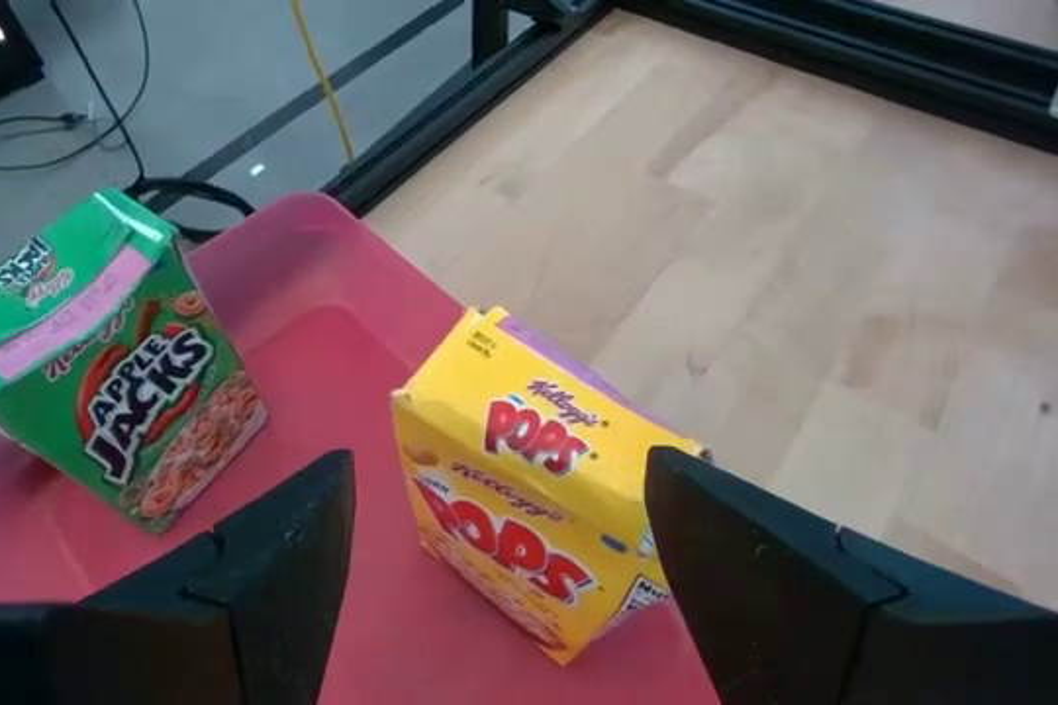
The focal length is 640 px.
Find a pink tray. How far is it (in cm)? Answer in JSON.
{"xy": [336, 316], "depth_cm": 32.5}
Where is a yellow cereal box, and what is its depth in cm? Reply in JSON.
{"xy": [526, 441], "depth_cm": 14.7}
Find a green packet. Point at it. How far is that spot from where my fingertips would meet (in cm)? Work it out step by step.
Where the fingertips would meet: pixel (497, 470), depth ≈ 11.0 cm
Green packet: pixel (77, 349), depth ≈ 19.1 cm
Ahead = object depth - fingertip depth = 19.1 - 11.0 = 8.1 cm
Right of the fingertips ≈ -11.9 cm
Down from the fingertips ≈ -2.2 cm
Straight-line distance = √(ahead² + right² + down²) = √(8.1² + (-11.9)² + (-2.2)²) = 14.6 cm
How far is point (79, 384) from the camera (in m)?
0.20
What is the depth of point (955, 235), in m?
0.34
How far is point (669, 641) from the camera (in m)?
0.24
